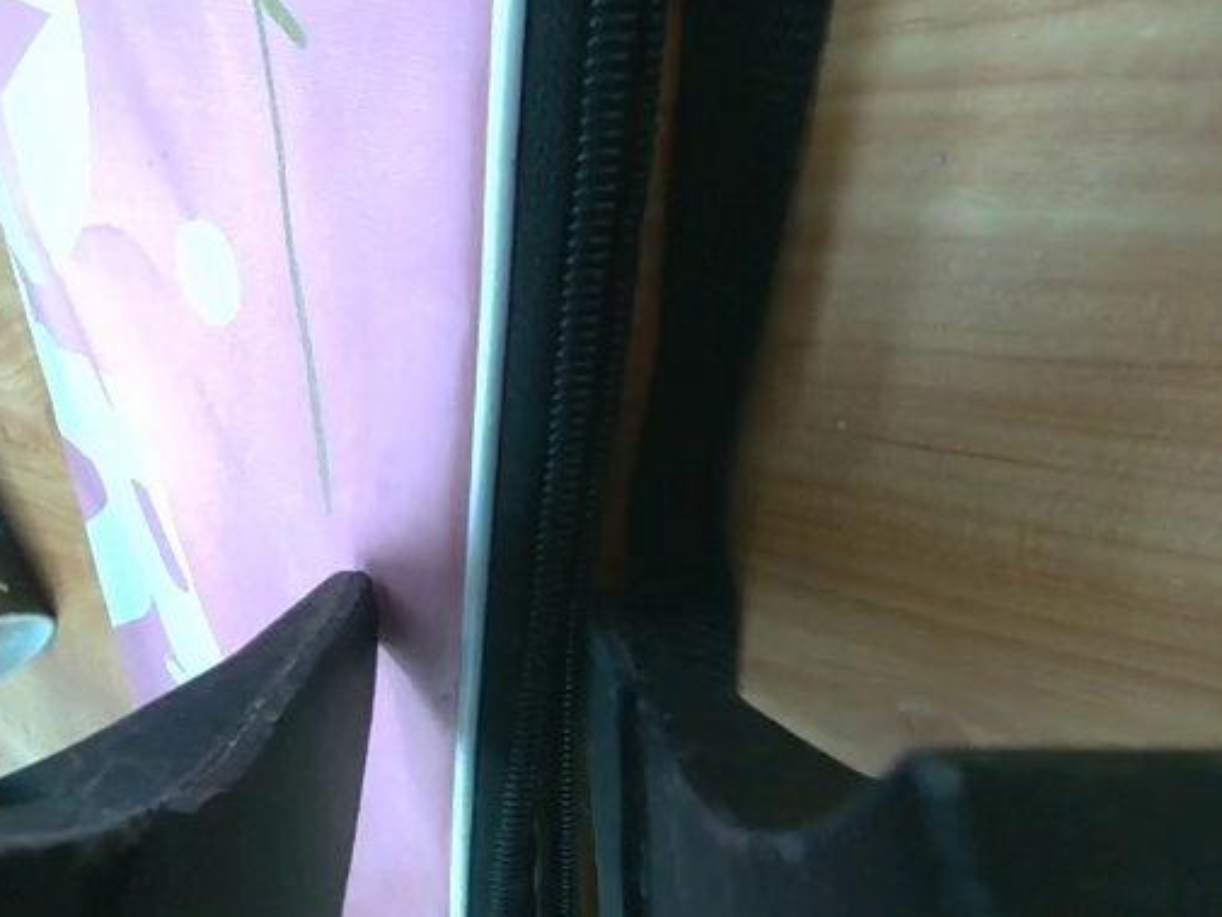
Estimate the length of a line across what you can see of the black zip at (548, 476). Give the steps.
True size ≈ 1.3 cm
Edge pixels: (496, 473), (604, 481)
Size in pixels = √((604 − 496)² + (481 − 473)²) = 108 px
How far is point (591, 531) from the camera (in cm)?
12.8
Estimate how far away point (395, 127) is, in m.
0.127
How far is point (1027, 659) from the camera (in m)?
0.113
